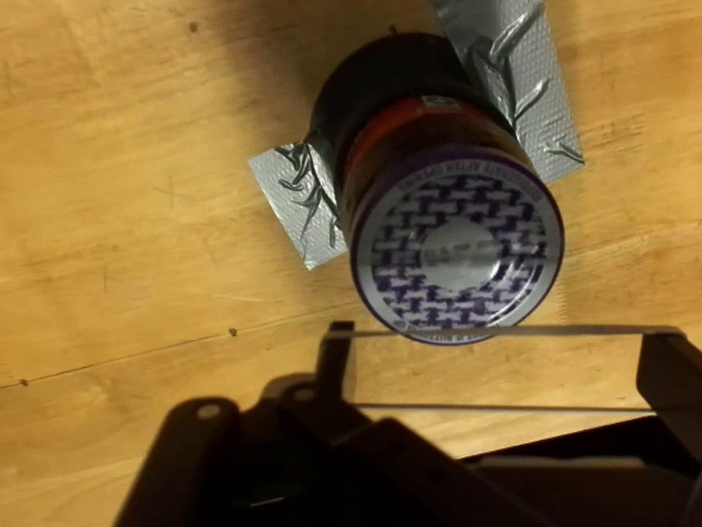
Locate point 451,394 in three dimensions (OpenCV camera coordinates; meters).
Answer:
(0.071, 0.092, 0.373)

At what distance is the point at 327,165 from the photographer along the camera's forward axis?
0.279m

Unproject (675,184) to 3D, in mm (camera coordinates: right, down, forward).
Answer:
(186, -46, 294)

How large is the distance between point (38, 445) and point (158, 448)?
355 mm

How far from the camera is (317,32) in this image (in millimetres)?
258

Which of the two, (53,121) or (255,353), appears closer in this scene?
(53,121)

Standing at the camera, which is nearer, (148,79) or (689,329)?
(148,79)

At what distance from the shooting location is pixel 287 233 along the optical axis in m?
0.311

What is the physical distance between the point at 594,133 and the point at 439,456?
246 millimetres

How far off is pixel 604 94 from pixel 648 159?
1.93 inches

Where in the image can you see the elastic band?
(586, 330)

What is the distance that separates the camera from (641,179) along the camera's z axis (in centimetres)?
29.3

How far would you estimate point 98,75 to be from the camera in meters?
0.271

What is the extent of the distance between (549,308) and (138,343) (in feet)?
0.858

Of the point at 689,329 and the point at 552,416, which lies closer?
the point at 689,329

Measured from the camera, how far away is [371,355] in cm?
35.7

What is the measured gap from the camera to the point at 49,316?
339 millimetres

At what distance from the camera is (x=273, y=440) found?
0.113m
